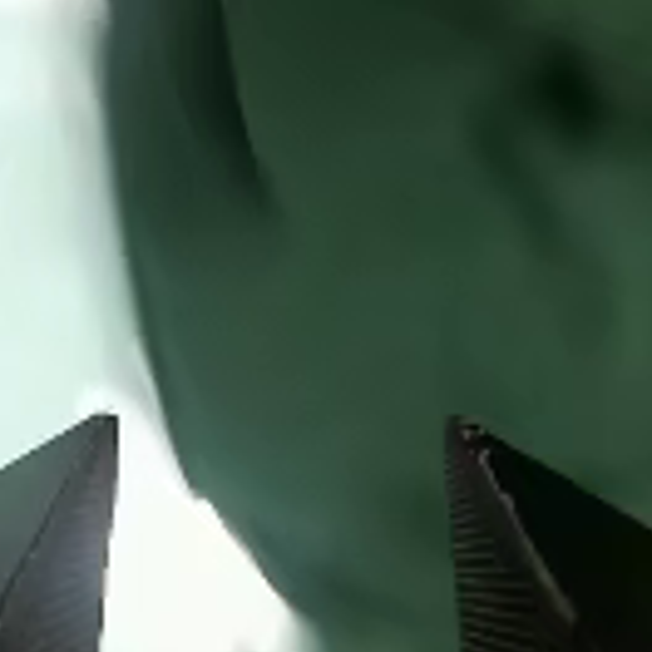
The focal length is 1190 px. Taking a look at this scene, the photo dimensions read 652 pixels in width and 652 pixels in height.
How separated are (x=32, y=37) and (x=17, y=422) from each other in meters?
0.087

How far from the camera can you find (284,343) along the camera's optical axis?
0.303m

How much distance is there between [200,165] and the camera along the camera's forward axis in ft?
0.889

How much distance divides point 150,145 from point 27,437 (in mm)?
73

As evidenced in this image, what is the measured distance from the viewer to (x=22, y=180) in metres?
0.251

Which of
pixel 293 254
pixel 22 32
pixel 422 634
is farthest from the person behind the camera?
pixel 422 634

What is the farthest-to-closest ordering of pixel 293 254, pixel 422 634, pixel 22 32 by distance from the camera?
1. pixel 422 634
2. pixel 293 254
3. pixel 22 32

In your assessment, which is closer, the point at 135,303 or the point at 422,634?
the point at 135,303

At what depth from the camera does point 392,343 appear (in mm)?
321

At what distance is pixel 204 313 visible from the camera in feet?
0.943

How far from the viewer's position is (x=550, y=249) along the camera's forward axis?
1.101 ft

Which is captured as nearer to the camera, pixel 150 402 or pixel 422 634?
pixel 150 402

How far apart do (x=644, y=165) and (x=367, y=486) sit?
12.0 centimetres

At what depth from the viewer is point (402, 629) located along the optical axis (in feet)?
1.196

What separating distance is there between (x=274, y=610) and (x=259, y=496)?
39 millimetres

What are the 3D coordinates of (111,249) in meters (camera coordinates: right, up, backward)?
(-0.049, 0.017, -0.268)

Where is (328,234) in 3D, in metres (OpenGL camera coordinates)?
(0.001, 0.023, -0.299)

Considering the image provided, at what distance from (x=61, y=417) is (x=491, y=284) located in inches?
4.93

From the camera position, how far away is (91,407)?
279mm

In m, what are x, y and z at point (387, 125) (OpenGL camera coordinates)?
(0.015, 0.050, -0.295)

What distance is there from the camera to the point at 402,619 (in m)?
0.363
